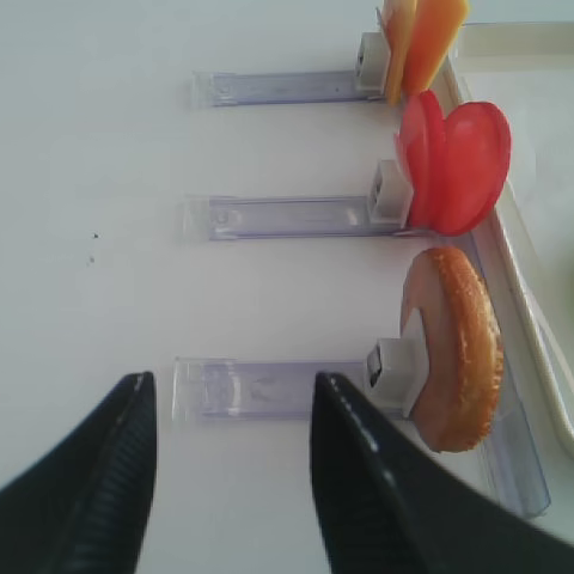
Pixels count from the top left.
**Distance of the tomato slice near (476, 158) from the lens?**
33.4 centimeters

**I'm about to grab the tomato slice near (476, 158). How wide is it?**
3.4 centimeters

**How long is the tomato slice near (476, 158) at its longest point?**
7.5 centimeters

